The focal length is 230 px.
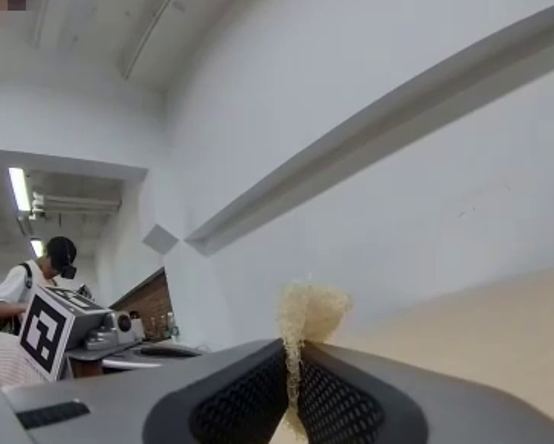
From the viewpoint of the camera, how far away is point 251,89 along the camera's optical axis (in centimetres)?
113.1

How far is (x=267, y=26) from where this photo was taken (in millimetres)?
1074

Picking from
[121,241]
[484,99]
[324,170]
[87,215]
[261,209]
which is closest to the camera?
[484,99]

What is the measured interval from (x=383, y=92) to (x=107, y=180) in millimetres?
3694

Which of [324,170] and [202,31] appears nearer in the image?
[324,170]

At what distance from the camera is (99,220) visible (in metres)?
3.696

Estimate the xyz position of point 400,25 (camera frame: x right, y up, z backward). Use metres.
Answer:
(0.438, 0.724, -0.617)

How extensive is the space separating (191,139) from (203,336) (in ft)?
4.382

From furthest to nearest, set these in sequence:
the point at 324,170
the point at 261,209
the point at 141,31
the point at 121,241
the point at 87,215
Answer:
the point at 87,215, the point at 121,241, the point at 141,31, the point at 261,209, the point at 324,170

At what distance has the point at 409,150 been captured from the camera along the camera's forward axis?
0.748 m

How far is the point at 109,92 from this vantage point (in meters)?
1.568

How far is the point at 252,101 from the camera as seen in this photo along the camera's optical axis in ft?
3.671

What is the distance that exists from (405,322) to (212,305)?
126.5 cm

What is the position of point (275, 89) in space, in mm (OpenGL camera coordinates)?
(-14, 635, -1014)

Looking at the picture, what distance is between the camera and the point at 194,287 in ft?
4.903

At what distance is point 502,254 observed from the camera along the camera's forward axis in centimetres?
53.7

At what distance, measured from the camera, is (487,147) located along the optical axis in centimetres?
56.8

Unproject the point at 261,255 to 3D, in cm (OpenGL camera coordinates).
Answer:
(-8.4, -18.2, -124.3)

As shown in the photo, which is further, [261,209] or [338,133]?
[261,209]

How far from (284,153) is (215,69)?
97.0 centimetres

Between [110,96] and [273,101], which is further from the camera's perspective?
[110,96]

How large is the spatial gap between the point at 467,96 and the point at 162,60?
87.07 inches

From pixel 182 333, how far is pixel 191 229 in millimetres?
759
